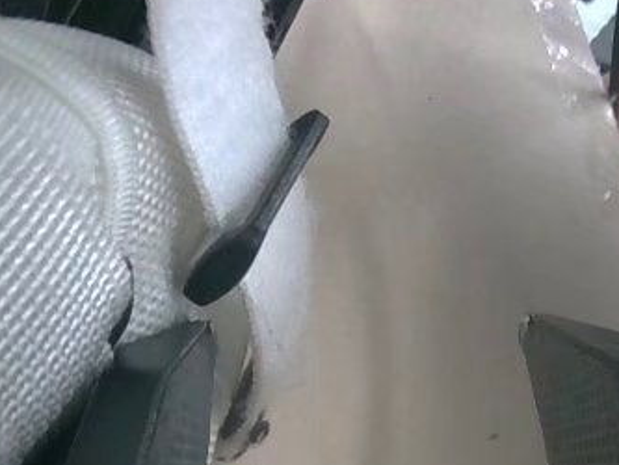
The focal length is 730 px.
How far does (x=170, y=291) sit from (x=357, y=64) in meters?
0.139

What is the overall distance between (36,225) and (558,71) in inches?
10.00

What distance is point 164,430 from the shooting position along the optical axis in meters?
0.071

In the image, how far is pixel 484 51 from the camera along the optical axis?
262mm

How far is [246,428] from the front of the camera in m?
0.116

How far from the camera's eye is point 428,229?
0.595 ft

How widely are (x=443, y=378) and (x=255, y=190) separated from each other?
0.075 metres

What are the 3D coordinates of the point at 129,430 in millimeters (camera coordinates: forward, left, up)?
(67, 17, -18)

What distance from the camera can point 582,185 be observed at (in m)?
0.237

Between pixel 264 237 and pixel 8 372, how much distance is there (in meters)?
0.042

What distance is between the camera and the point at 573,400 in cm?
8.4

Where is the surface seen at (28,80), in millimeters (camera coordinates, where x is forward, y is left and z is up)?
(74, 28, 15)

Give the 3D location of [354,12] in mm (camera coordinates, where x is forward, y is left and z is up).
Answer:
(231, -14, 66)

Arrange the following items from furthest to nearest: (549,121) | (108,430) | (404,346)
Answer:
(549,121), (404,346), (108,430)

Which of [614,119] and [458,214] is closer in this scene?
[458,214]

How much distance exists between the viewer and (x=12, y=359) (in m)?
0.064

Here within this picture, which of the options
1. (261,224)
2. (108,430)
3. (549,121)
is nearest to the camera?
(108,430)

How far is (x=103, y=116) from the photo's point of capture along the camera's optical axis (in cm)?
7.8

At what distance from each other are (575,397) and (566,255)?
0.423 feet

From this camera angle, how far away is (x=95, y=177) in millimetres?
76

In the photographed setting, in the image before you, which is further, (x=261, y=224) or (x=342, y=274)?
(x=342, y=274)

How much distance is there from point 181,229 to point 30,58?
2.5 centimetres
